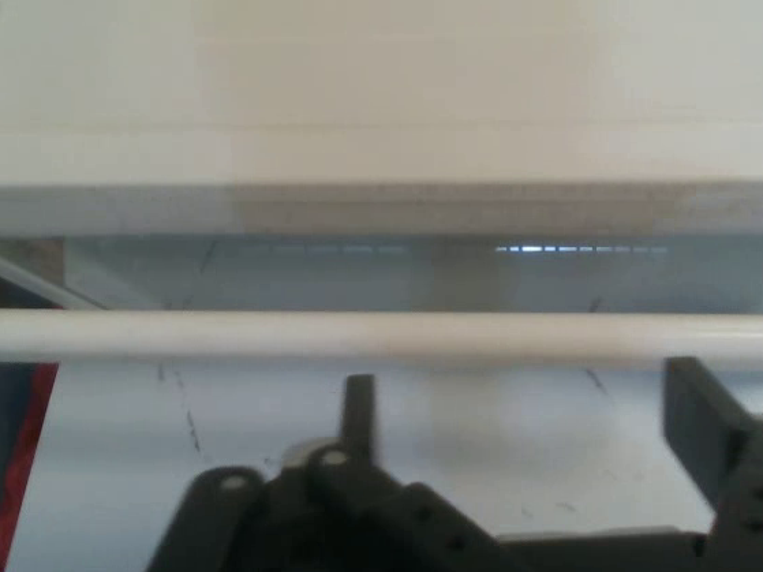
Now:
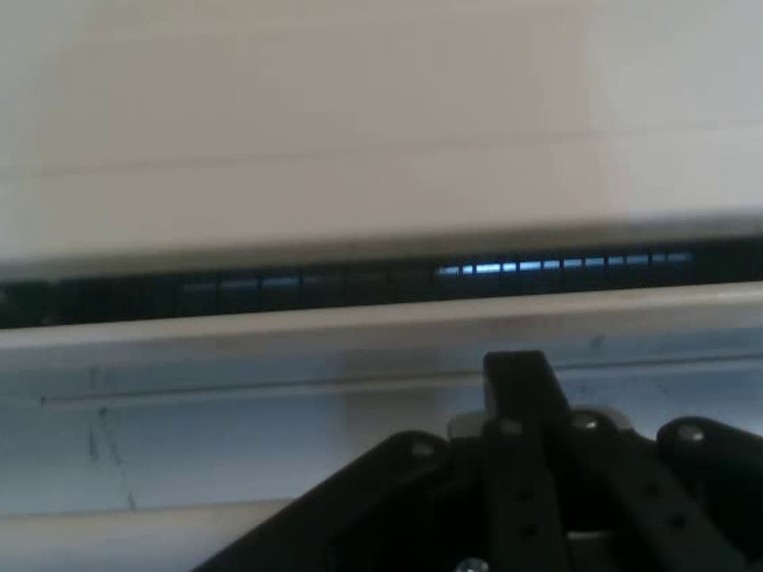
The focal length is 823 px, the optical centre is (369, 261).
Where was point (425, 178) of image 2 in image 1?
[423, 151]
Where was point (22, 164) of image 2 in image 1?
[159, 127]
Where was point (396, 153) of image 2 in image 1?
[405, 134]
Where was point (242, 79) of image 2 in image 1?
[306, 79]
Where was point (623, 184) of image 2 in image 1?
[553, 163]
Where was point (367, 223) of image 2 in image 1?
[382, 178]
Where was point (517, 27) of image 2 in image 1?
[494, 55]
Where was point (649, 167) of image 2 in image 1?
[572, 153]
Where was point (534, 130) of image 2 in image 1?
[498, 124]
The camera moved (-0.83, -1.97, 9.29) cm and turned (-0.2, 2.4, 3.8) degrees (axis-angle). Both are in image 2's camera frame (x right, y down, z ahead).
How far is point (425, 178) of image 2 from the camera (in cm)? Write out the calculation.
Same point in image 1: (423, 151)
Lens distortion: small
Without the rotation = (423, 151) rotated by (0.2, -2.4, -3.8) degrees = (381, 146)
Shift in x = 381 - 425 = -44 px
Pixels from centre = 381 - 369 = 12 px
Depth = (focal length × move right - pixels from centre × move ahead) / shift = (823 × (-0.83) - 12 × 9.29) / (-44) = (-683.09 - 111.48) / (-44) = -794.57 / (-44) = 18.1 cm
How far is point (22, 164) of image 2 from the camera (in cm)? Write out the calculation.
Same point in image 1: (159, 127)
Lens distortion: small
Without the rotation = (159, 127) rotated by (0.2, -2.4, -3.8) degrees = (113, 138)
Shift in x = 113 - 22 = 91 px
Pixels from centre = 113 - 369 = -256 px
Depth = (focal length × move right - pixels from centre × move ahead) / shift = (823 × (-0.83) - (-256) × 9.29) / 91 = (-683.09 - (-2378.24)) / 91 = 1695.15 / 91 = 18.6 cm
